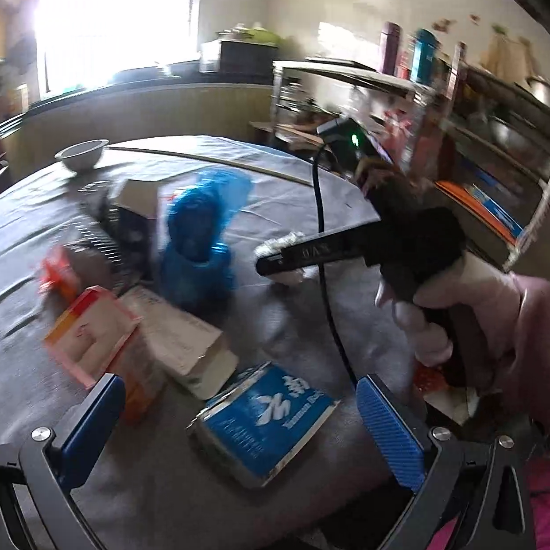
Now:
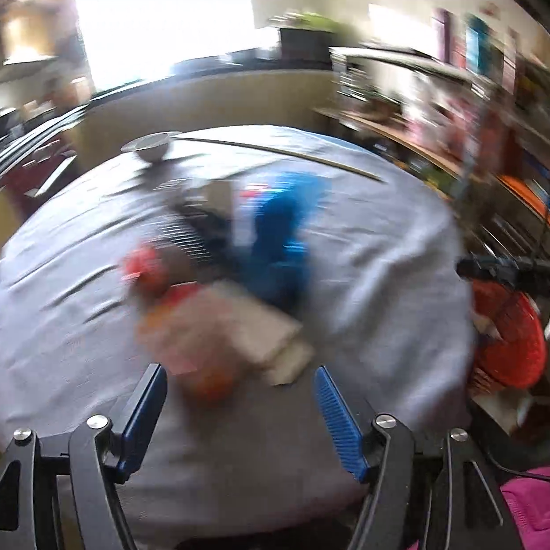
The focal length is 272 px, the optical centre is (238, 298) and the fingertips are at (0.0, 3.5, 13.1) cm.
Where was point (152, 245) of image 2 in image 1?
[66, 250]
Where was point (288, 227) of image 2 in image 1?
[209, 229]
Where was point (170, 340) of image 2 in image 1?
[80, 353]
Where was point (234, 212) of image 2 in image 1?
[158, 217]
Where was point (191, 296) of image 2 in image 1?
[99, 302]
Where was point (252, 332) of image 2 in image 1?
[173, 342]
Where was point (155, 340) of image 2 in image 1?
[64, 353]
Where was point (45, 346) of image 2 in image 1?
out of view
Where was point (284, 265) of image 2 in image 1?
[204, 269]
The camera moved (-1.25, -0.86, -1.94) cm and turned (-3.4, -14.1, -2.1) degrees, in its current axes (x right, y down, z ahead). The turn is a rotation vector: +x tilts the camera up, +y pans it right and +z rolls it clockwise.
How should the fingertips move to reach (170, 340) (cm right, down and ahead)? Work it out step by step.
Same point in image 1: (80, 353)
Lens distortion: too large to triangulate
Depth by eye ≈ 16.1 cm
Right of the camera ≈ -4.2 cm
Down from the camera ≈ 2.6 cm
From the fingertips = (right, down, depth) - fingertips = (-4.2, 2.6, 16.1) - (0.0, 3.5, 13.1) = (-4.2, -0.9, 3.0) cm
Between the fingers? no
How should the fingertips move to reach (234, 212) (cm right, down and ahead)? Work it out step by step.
Same point in image 1: (158, 217)
Lens distortion: too large to triangulate
Depth by eye ≈ 23.7 cm
Right of the camera ≈ -0.4 cm
Down from the camera ≈ -7.7 cm
From the fingertips = (right, down, depth) - fingertips = (-0.4, -7.7, 23.7) - (0.0, 3.5, 13.1) = (-0.4, -11.2, 10.6) cm
Between the fingers? no
